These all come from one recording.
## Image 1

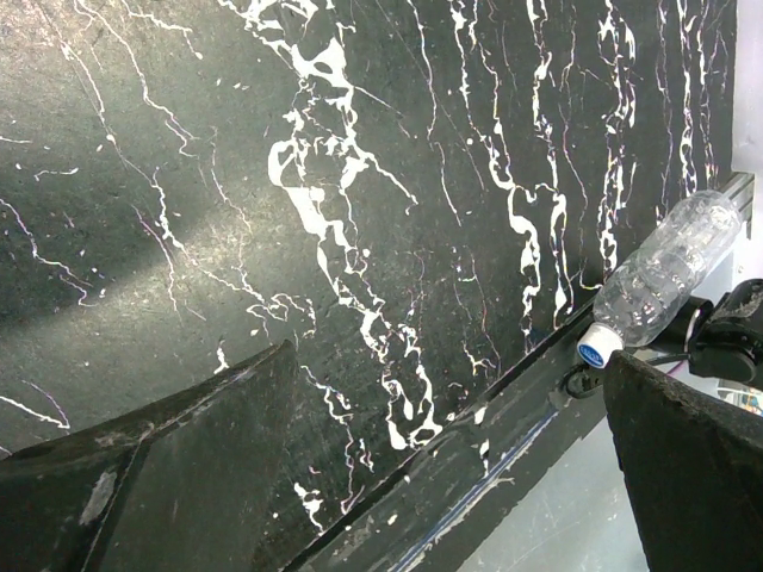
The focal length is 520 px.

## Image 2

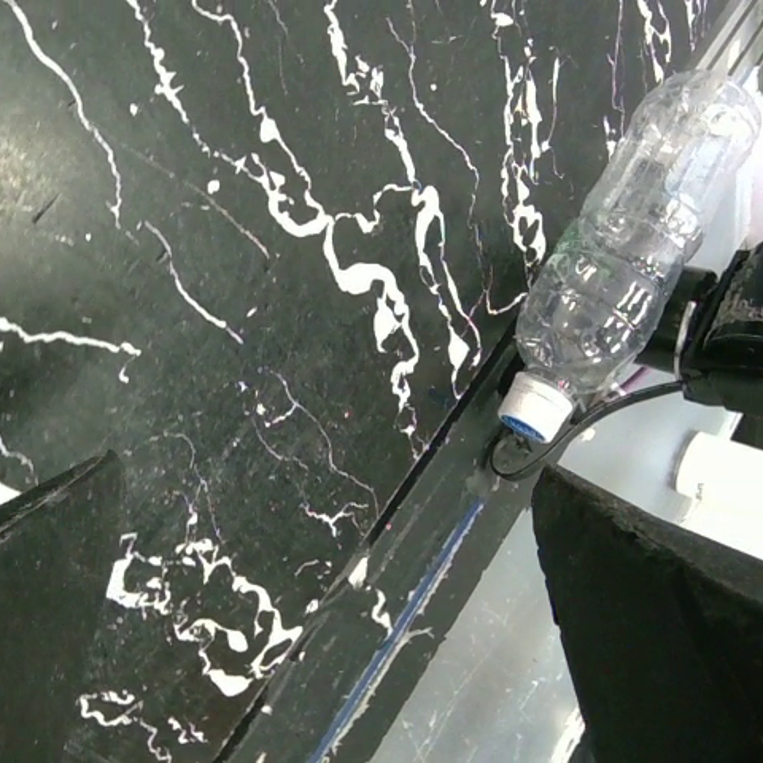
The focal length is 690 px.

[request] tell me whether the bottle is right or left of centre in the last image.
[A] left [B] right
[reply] B
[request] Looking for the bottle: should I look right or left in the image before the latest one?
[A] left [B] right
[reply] B
